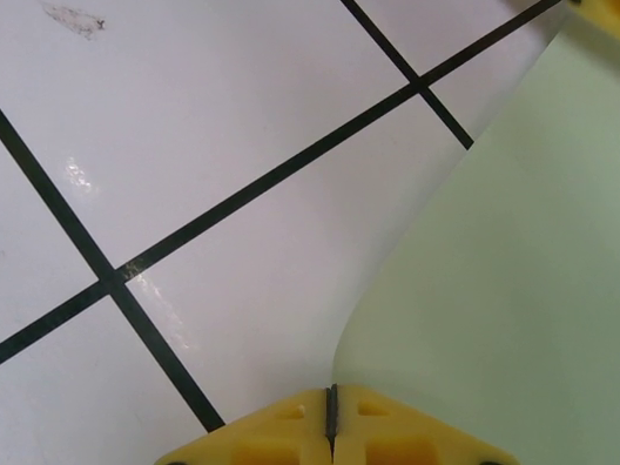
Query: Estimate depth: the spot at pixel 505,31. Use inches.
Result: roughly 5.9 in
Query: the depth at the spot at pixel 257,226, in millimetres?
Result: roughly 116 mm
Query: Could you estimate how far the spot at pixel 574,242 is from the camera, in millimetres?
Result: roughly 131 mm
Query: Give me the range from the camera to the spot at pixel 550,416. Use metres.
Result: roughly 0.114 m
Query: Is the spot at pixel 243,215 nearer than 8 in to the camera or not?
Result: yes
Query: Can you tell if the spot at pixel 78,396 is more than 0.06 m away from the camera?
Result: yes
